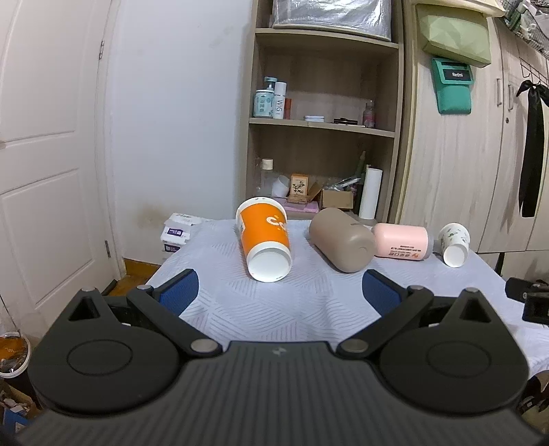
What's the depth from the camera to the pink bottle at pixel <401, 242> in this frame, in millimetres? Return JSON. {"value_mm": 400}
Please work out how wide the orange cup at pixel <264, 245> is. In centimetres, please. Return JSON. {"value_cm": 6.9}
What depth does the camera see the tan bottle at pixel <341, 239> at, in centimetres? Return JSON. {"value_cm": 35.9}
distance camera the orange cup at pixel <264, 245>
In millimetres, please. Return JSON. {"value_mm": 324}
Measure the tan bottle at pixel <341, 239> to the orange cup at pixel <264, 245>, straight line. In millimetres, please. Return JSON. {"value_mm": 114}
